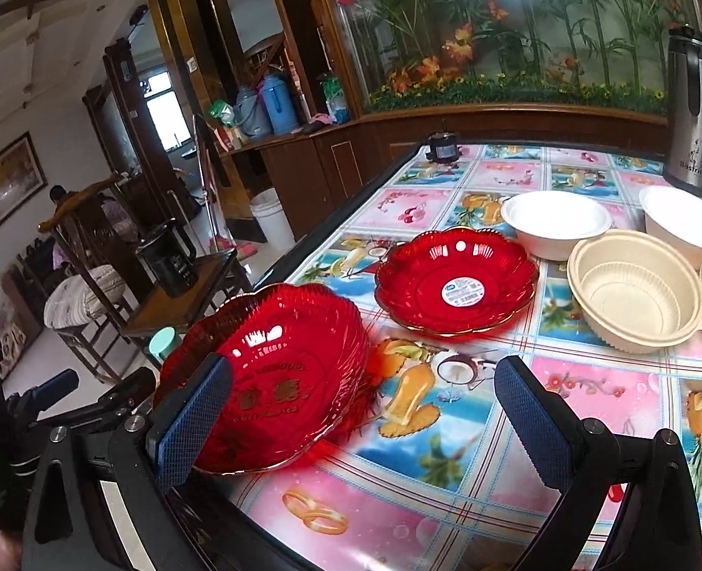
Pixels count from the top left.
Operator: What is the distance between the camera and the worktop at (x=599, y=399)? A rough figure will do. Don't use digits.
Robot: Seven inches.
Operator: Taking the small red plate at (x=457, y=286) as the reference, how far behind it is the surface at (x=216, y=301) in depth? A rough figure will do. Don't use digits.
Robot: Thirty-one inches.
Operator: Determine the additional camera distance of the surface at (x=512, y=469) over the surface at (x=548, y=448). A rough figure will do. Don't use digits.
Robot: Four inches.
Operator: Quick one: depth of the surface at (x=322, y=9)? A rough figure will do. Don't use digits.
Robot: Forty-three inches.
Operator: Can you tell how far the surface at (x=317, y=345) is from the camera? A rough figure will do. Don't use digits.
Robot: Twelve inches.
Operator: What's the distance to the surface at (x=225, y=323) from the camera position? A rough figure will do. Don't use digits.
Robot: Twelve inches.
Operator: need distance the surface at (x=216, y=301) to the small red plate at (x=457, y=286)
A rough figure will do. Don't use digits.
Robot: Thirty-nine inches.
